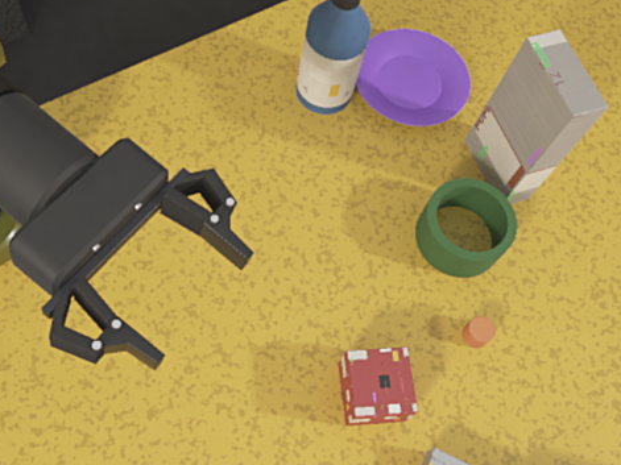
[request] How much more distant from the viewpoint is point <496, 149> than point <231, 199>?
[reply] Close to 0.356 metres.
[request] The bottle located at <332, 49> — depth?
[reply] The bottle located at <332, 49> sits about 0.722 metres away.
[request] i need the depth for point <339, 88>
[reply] Roughly 0.784 metres.
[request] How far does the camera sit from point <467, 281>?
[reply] That's 0.759 metres.
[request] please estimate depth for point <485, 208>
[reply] Looks like 0.776 metres.
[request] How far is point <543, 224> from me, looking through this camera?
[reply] I'd estimate 0.801 metres.
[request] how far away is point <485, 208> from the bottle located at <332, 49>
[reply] Approximately 0.240 metres.
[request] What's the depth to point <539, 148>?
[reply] Close to 0.699 metres.
